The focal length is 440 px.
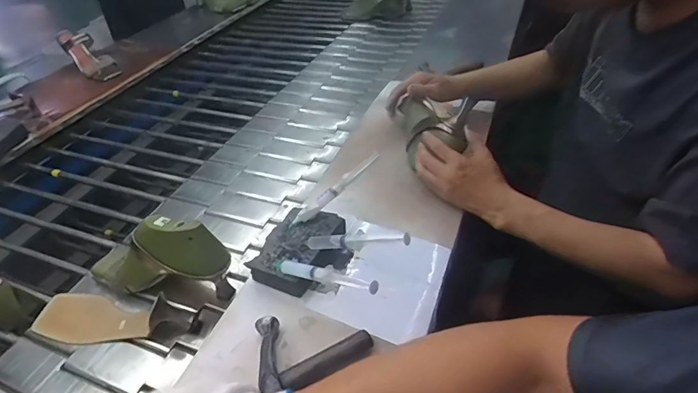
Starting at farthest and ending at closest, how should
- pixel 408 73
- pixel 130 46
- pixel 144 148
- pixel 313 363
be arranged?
pixel 130 46 > pixel 408 73 > pixel 144 148 > pixel 313 363

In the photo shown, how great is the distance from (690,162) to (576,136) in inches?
9.40

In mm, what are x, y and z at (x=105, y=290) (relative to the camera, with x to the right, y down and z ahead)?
(-380, 146, 687)

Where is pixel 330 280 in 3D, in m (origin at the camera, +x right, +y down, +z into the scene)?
(-0.022, 0.098, 0.512)

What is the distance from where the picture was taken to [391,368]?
38.8cm

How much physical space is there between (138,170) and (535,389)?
0.839 meters

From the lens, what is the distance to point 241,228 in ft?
2.514

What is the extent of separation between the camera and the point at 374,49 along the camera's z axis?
138.9 centimetres

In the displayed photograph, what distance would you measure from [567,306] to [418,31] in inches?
36.52

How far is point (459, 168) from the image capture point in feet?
2.078

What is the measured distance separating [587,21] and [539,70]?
0.136 metres

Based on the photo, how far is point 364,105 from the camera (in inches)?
43.71

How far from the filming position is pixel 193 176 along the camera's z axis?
897 millimetres

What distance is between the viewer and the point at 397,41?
1.399 metres

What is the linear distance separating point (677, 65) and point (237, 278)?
2.165ft

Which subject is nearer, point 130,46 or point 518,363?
point 518,363

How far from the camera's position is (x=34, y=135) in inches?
39.35

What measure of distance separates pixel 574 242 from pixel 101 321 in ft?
2.200

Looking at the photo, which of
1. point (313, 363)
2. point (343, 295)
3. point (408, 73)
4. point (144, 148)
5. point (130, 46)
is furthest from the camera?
point (130, 46)

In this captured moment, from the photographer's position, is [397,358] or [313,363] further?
[313,363]

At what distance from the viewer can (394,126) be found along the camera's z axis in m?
0.809

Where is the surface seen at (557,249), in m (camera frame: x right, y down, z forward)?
(0.295, 0.076, 0.623)

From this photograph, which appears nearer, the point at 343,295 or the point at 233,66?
the point at 343,295
